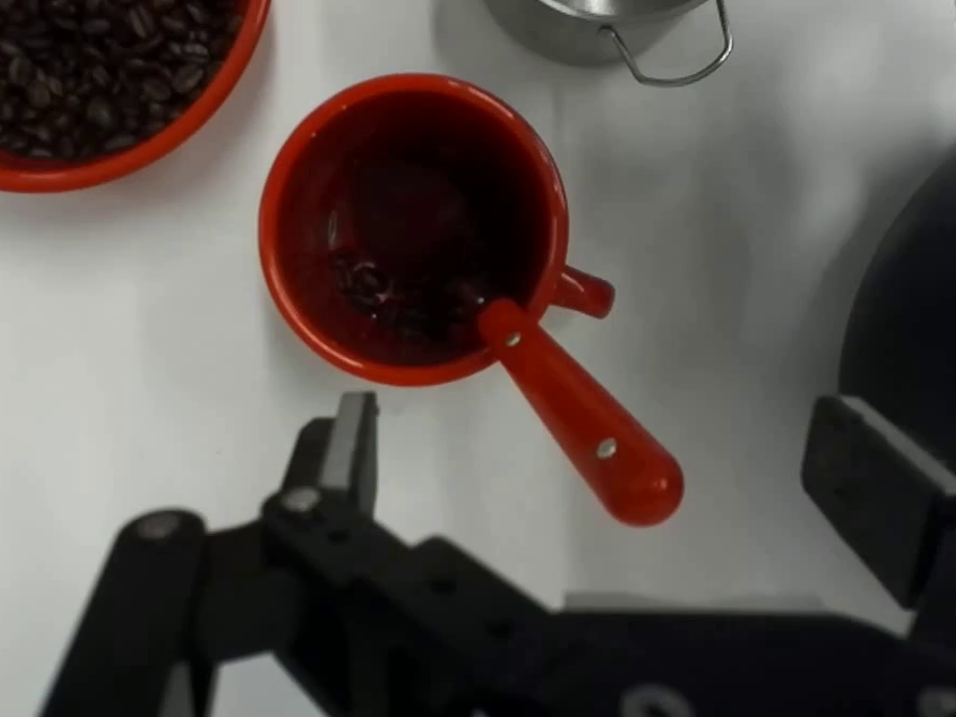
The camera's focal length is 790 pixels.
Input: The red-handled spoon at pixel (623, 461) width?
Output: 1.6 centimetres
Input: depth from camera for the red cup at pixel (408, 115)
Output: 25.2 centimetres
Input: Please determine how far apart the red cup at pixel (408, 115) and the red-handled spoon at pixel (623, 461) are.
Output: 13.9 centimetres
